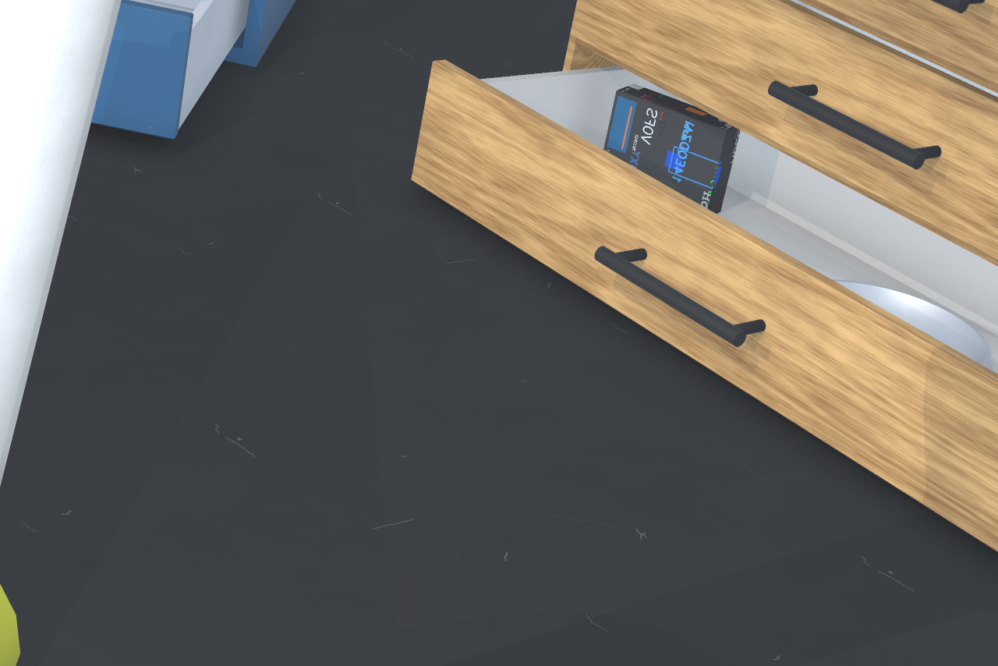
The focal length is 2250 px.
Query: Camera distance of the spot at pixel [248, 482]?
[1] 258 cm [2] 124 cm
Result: [2]
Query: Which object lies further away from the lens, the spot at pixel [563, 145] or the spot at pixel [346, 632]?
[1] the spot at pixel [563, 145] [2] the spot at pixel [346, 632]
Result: [1]
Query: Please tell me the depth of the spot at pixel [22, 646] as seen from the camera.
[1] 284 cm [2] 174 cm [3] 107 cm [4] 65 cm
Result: [3]
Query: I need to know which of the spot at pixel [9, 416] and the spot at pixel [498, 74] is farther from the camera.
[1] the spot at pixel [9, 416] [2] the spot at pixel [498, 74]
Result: [2]
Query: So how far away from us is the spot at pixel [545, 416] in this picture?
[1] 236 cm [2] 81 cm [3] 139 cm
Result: [3]
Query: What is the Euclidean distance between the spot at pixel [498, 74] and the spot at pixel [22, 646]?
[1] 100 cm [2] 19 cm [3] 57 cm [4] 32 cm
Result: [1]
